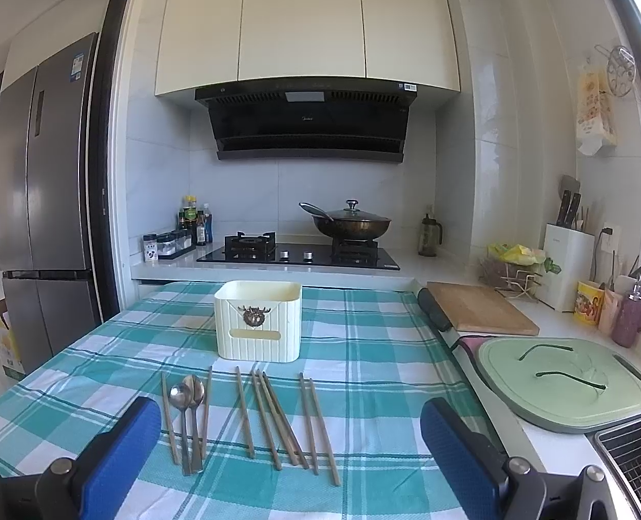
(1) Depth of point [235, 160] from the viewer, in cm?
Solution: around 152.8 cm
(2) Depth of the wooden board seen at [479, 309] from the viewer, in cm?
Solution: around 67.7 cm
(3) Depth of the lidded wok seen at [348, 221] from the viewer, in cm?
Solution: around 115.7 cm
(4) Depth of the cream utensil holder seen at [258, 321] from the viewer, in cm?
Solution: around 55.1 cm
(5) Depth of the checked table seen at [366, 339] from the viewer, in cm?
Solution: around 68.3 cm
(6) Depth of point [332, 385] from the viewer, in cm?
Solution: around 50.6 cm
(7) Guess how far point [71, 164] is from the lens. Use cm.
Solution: around 91.9 cm
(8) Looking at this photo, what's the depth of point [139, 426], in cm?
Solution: around 8.2 cm
